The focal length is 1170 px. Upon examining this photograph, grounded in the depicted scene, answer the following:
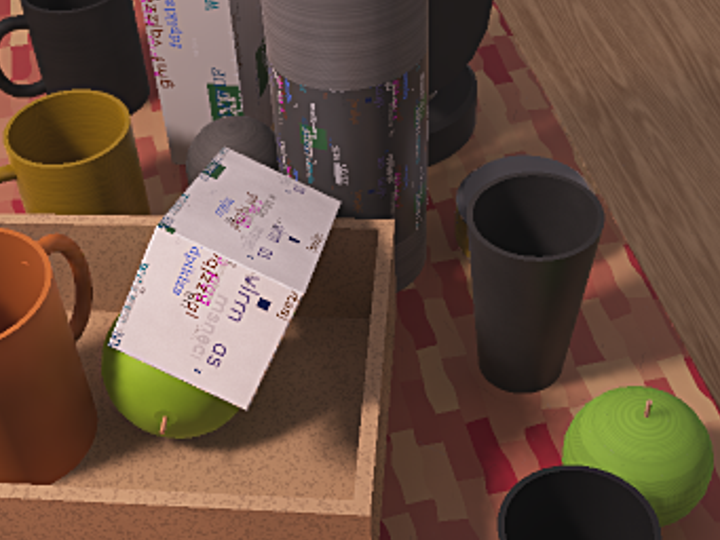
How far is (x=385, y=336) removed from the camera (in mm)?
600

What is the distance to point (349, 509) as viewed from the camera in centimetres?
51.9

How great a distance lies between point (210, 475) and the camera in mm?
623

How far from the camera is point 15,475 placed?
0.606m

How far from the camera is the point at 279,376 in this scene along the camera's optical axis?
2.211 ft

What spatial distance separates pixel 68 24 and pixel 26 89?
7.6 centimetres

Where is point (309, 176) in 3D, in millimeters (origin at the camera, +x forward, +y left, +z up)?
(660, 29, 52)

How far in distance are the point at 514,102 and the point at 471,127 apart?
5.4 cm

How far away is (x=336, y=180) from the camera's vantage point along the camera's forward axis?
2.148 ft

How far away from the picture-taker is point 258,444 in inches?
25.12

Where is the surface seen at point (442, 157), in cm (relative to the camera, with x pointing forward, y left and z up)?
(80.8, -5.5, 7.6)

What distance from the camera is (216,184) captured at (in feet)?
1.902
